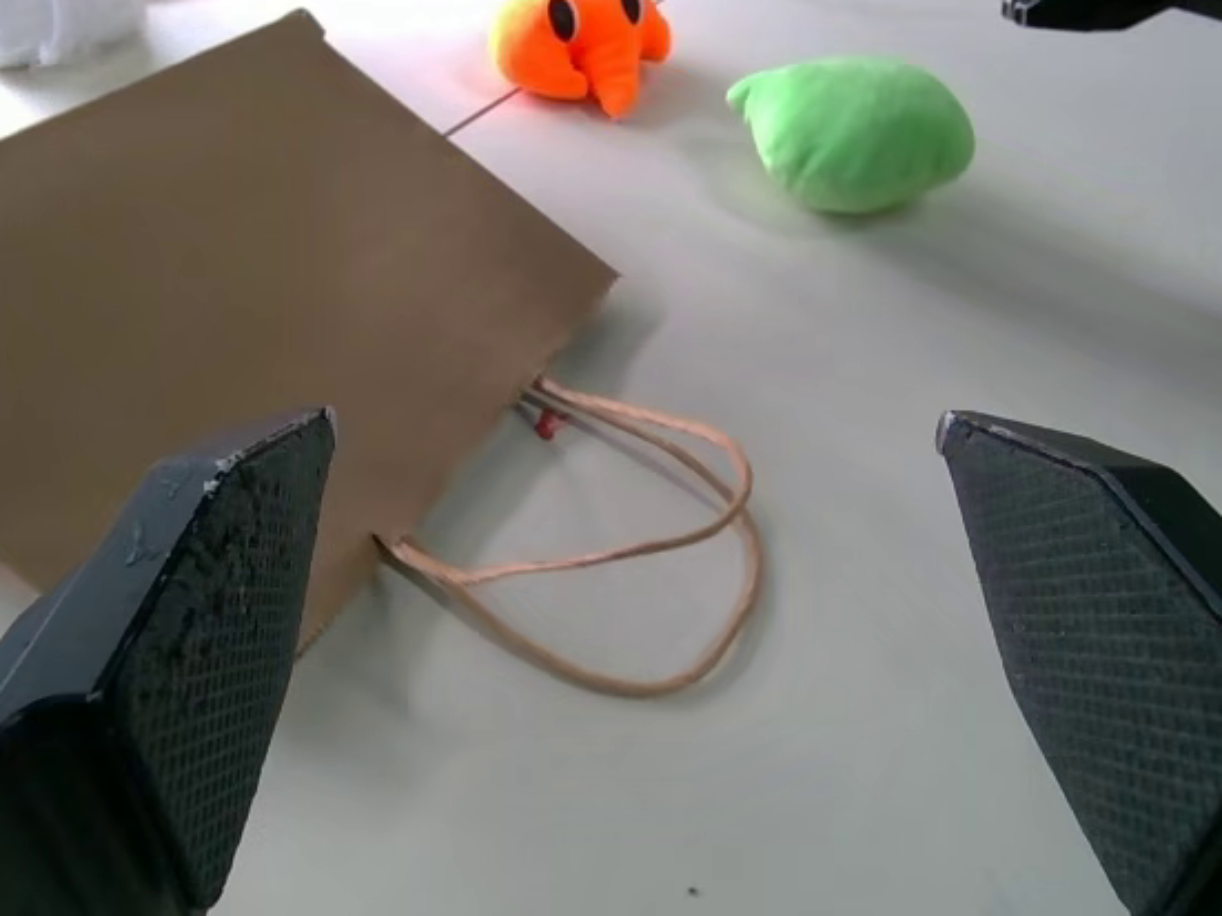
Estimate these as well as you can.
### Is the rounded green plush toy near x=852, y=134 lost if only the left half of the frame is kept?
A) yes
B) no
A) yes

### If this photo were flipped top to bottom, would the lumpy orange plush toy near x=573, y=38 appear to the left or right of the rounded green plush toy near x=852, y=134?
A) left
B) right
A) left

